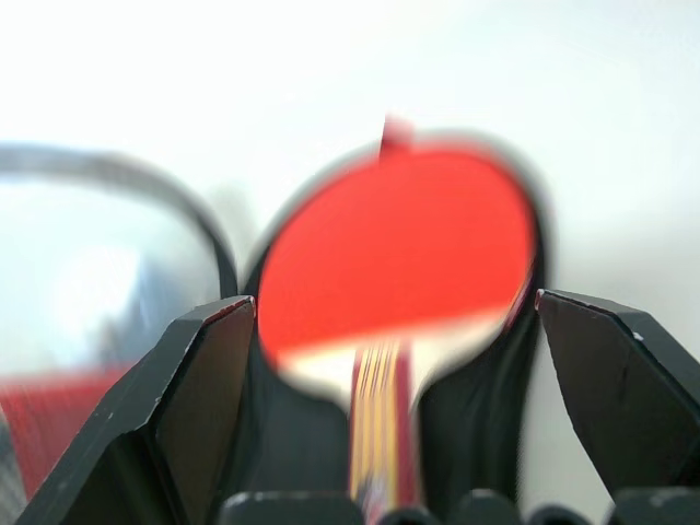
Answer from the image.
* **distance camera to the point at (284, 234):** 275 millimetres
* **camera distance the point at (279, 237) minus the point at (313, 316):** 48 millimetres
* **distance between the point at (269, 363) and the point at (333, 385):** 44 millimetres
* **the point at (607, 364)/the point at (333, 385) closer to camera:** the point at (607, 364)
* **point-to-point distance the point at (279, 237)–the point at (607, 364):** 221 millimetres
* **the point at (101, 420) distance to camera:** 60 millimetres
* **depth reading for the point at (269, 363):** 210 millimetres
